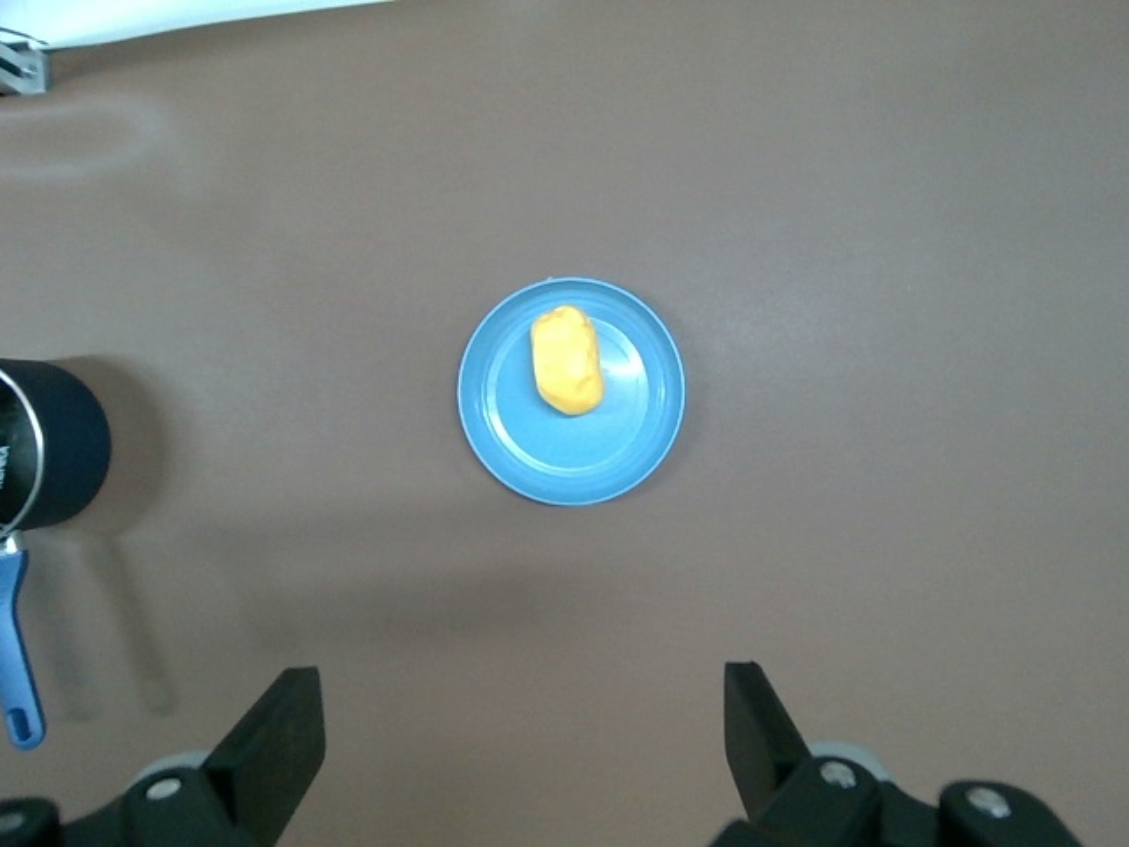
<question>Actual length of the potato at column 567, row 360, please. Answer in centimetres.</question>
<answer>9.0 centimetres</answer>
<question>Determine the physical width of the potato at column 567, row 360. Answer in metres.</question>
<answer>0.054 metres</answer>
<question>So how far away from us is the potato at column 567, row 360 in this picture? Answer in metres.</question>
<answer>0.560 metres</answer>
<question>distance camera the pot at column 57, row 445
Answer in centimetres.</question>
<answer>58.2 centimetres</answer>
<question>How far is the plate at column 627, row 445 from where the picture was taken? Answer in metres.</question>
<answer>0.602 metres</answer>
